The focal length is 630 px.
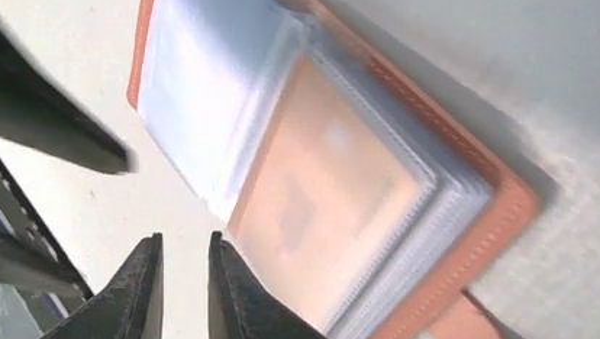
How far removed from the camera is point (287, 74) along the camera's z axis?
193 mm

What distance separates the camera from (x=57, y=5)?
1.012 ft

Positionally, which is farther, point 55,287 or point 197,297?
point 197,297

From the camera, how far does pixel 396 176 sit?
17.2cm

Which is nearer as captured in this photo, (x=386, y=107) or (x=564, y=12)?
(x=564, y=12)

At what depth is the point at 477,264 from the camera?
0.577ft

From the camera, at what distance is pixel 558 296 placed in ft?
0.551

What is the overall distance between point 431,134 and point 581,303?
0.054 meters

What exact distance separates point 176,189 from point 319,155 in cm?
11.1

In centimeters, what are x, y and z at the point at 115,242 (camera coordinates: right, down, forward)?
(-10.7, 4.2, 35.0)

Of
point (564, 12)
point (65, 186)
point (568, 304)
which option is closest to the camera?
point (564, 12)

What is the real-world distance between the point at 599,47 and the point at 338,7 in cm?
7.0

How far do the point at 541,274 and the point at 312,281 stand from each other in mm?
70

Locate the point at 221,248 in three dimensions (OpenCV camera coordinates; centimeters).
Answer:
(-1.7, 1.7, 13.5)

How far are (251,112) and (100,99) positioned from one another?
0.128 m

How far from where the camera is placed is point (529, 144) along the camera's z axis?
0.524 ft

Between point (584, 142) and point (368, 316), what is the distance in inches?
3.27

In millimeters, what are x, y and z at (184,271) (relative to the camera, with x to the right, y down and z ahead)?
(-57, 50, 302)

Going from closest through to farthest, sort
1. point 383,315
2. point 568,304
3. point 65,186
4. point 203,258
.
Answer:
point 568,304 → point 383,315 → point 203,258 → point 65,186

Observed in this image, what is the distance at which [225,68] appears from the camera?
8.42 inches

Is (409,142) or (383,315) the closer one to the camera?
(409,142)

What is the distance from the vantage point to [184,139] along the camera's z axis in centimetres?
24.6

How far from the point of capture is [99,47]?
0.291m
